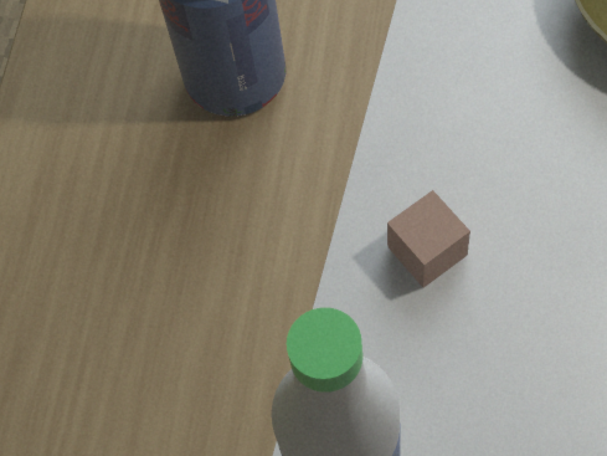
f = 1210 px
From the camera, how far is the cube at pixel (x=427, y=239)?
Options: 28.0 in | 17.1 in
28.0 in
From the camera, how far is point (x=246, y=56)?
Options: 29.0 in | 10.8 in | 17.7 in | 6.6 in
29.0 in
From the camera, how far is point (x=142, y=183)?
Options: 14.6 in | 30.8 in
30.8 in
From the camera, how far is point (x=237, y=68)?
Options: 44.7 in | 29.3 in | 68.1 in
29.3 in
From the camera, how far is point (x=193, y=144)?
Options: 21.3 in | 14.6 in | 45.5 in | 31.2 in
31.2 in
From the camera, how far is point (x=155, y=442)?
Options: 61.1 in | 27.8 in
27.8 in
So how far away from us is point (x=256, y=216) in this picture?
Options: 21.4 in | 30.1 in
30.1 in
